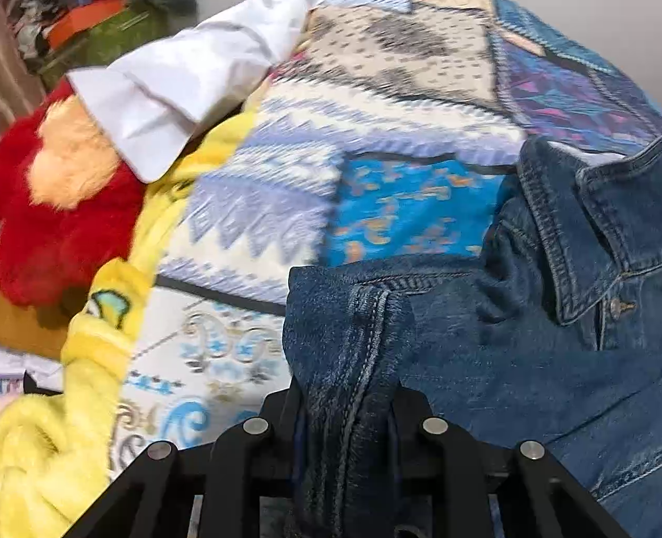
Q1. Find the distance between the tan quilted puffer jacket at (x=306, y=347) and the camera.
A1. I can't find the tan quilted puffer jacket in this picture.

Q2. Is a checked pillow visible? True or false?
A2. False.

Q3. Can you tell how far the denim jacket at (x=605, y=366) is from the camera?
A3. ~0.115 meters.

